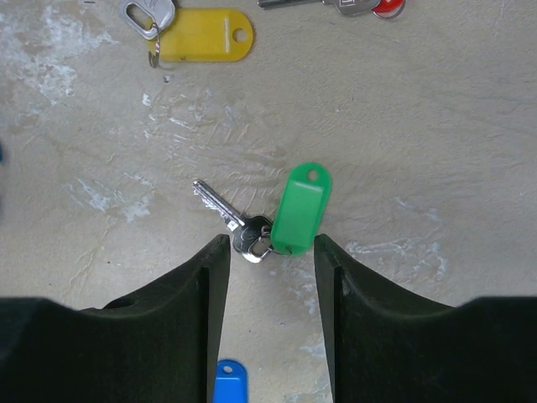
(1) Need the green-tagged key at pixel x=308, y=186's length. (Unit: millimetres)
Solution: 48 millimetres
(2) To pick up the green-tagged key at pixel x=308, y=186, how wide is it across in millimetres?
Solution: 21 millimetres
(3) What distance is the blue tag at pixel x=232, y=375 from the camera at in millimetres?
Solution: 190 millimetres
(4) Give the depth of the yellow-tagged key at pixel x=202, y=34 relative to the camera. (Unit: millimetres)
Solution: 146 millimetres
